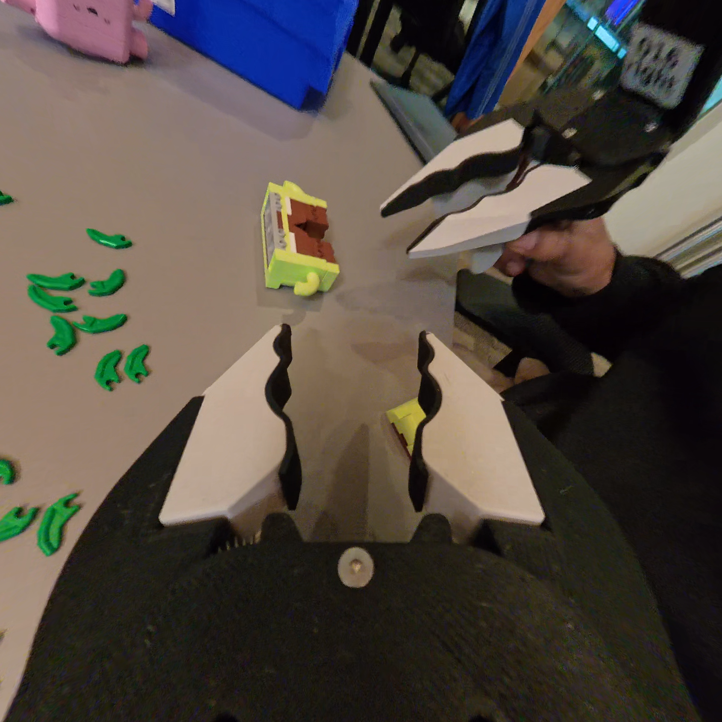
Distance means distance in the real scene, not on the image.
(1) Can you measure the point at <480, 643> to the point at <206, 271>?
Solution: 19.9 centimetres
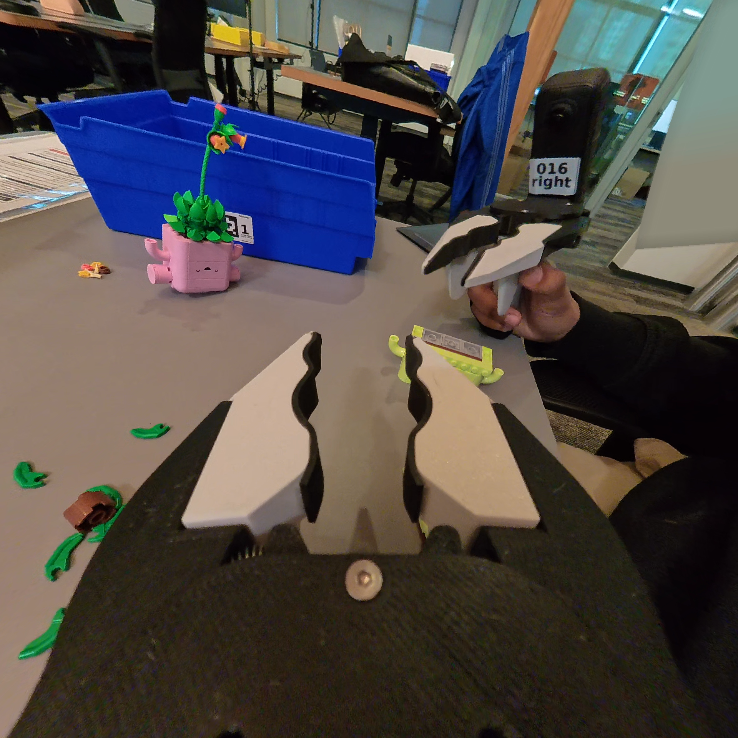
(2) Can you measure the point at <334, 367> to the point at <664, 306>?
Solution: 301.5 centimetres
